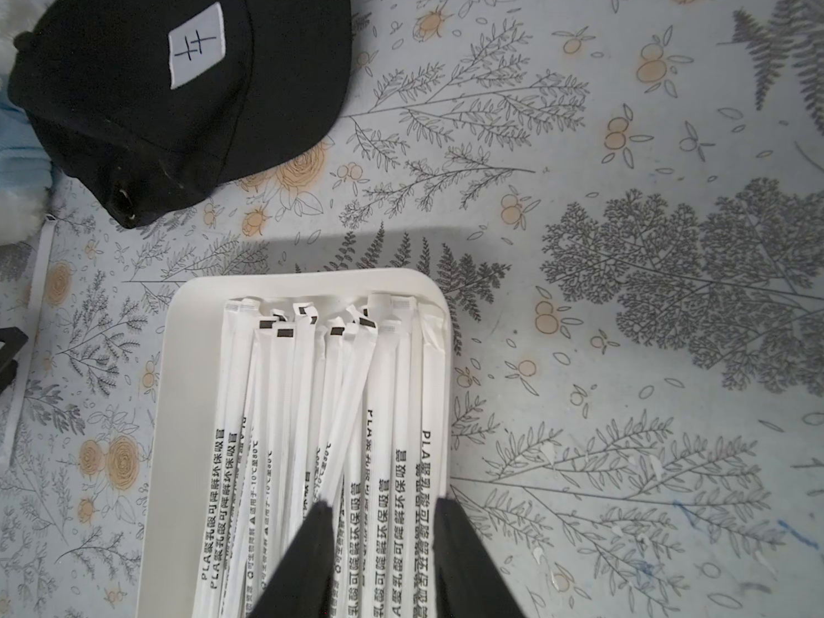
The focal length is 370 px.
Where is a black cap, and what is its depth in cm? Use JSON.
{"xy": [180, 80], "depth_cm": 26.7}
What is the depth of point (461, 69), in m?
0.23
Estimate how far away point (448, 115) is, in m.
0.23
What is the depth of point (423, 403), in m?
0.21
